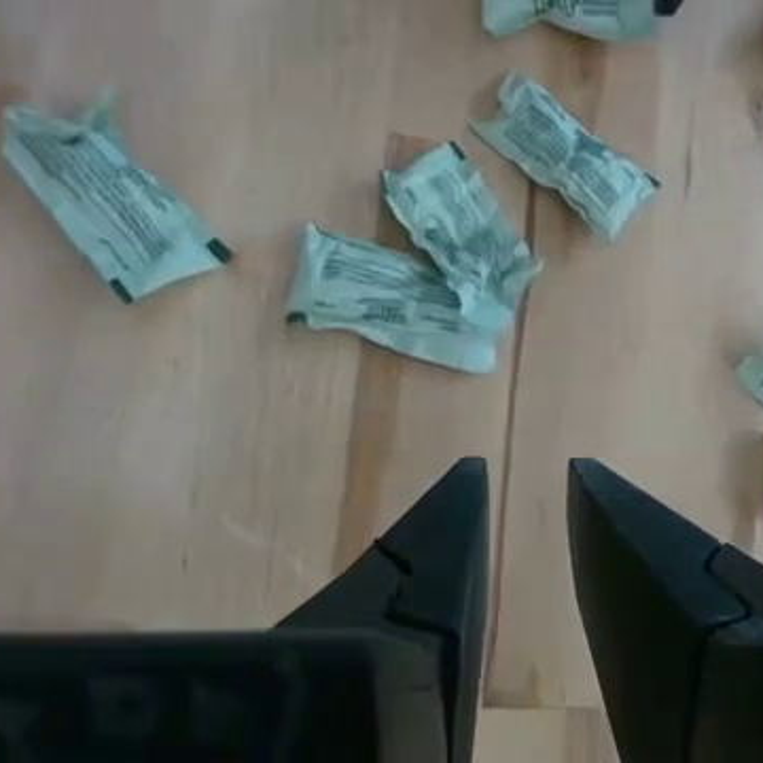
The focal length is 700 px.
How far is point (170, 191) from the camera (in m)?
0.172
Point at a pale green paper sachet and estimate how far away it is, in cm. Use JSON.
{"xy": [134, 229], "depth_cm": 16.3}
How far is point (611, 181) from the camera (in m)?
0.204
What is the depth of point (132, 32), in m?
0.175
